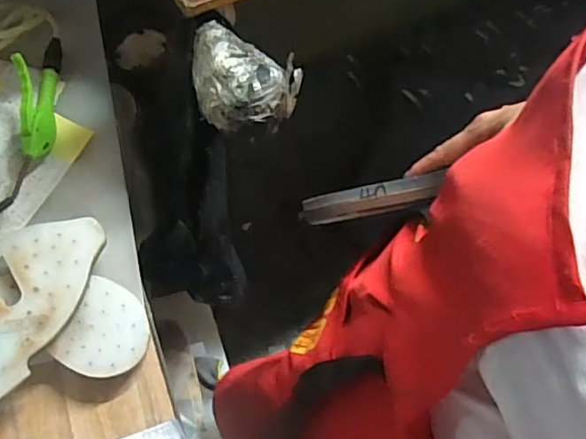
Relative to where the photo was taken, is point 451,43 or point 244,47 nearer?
point 244,47

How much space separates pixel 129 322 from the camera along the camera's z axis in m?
0.527

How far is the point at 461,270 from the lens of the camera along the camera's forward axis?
0.282 meters

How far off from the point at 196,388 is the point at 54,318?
460mm

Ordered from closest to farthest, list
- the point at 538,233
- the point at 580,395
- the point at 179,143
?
the point at 580,395
the point at 538,233
the point at 179,143

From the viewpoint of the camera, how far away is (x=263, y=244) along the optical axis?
1519 millimetres

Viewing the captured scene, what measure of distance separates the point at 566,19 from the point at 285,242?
105.3 cm

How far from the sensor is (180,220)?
70.0cm

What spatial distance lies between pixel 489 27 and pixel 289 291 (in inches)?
38.30

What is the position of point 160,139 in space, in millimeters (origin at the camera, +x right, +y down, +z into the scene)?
(-171, -101, 666)

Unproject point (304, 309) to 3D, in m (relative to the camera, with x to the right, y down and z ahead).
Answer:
(0.021, 0.246, 1.545)

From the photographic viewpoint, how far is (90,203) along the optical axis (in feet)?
1.938

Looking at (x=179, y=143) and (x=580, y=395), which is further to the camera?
(x=179, y=143)

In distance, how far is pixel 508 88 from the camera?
156.7 centimetres

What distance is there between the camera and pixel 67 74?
25.69 inches

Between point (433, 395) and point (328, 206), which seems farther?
point (328, 206)

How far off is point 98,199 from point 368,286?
0.324m

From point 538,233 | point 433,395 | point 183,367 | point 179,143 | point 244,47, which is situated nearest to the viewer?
point 538,233

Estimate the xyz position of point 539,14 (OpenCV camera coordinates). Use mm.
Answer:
(700, -602, 1698)

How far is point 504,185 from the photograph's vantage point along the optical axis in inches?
10.99

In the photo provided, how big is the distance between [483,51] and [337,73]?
454 millimetres

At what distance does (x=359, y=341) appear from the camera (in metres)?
0.452

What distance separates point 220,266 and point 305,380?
25.6cm
